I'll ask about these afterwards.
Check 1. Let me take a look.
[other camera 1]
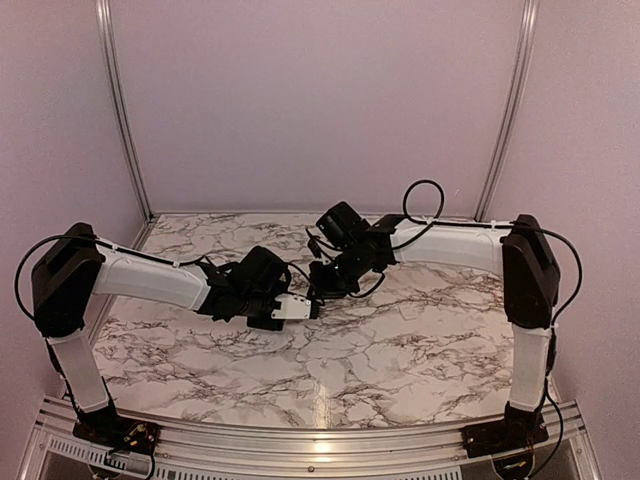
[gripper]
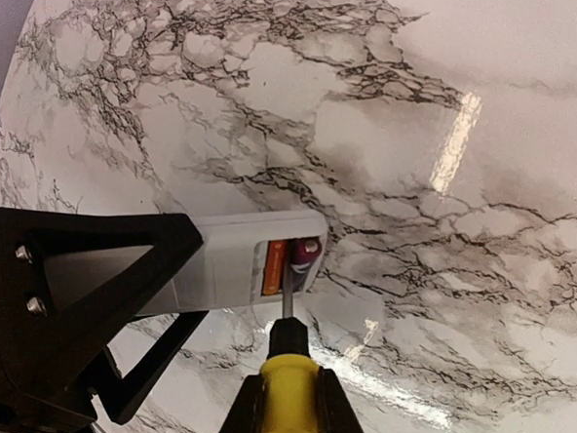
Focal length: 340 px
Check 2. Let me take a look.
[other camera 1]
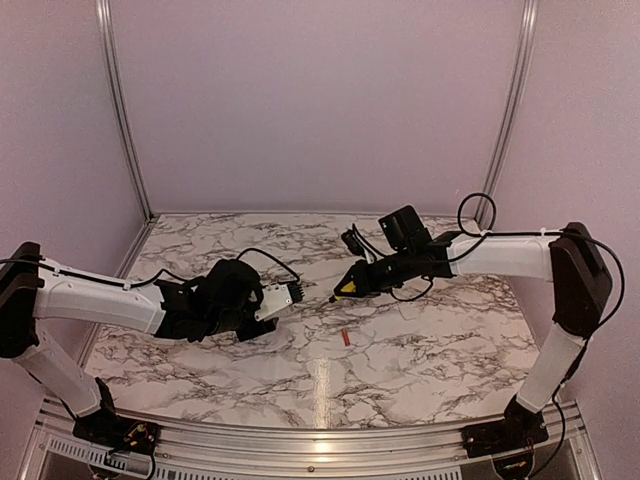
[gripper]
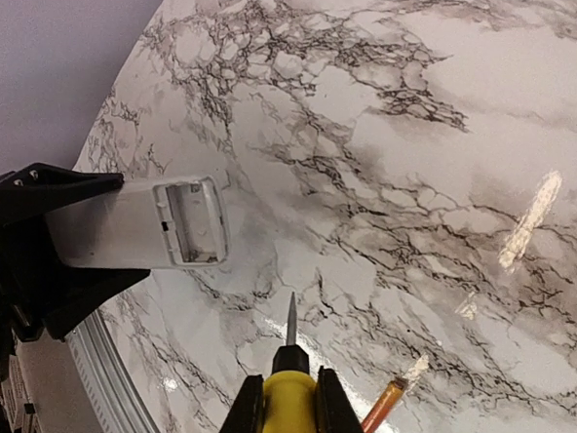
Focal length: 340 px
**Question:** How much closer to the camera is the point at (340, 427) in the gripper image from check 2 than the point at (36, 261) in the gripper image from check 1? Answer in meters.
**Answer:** 0.026 m

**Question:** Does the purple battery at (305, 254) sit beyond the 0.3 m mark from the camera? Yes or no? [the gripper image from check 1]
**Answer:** no

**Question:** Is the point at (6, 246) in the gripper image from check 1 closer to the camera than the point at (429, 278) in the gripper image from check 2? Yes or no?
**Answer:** yes

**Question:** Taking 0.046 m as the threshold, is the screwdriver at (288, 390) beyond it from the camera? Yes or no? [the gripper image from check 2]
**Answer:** yes

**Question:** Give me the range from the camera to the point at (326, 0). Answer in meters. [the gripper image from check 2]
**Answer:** roughly 0.264 m

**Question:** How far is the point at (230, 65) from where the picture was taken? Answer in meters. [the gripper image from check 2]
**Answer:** roughly 0.321 m

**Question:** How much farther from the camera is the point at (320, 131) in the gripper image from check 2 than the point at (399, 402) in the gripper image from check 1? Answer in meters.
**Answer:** 0.083 m

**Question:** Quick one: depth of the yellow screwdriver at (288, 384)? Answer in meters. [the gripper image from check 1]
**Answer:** roughly 0.084 m

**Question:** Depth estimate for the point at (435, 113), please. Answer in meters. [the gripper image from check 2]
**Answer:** roughly 0.196 m

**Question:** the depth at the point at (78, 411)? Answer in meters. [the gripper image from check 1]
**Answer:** roughly 0.094 m

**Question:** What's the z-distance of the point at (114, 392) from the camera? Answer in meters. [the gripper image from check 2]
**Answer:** roughly 0.348 m

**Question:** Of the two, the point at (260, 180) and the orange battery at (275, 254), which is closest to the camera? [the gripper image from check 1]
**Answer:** the orange battery at (275, 254)

